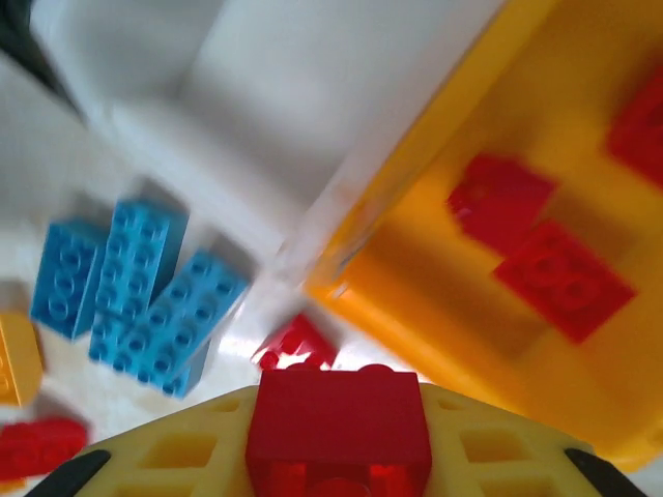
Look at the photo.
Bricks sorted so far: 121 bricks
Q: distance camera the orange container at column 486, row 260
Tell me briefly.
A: About 19.4 centimeters.
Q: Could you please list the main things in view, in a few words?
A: Toy bricks, two containers, yellow gripper fingers
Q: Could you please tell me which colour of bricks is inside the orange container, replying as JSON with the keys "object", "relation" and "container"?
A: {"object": "red bricks", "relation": "in", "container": "orange container"}
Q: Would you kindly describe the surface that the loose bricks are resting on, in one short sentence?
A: The loose bricks are resting on a pale, whitish surface.
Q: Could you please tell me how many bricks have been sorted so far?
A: So far, 121 bricks have been sorted.
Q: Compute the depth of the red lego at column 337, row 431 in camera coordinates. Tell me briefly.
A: 6.6 centimeters from the camera.
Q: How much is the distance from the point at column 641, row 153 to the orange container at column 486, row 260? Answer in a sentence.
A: That's roughly 7.3 centimeters.
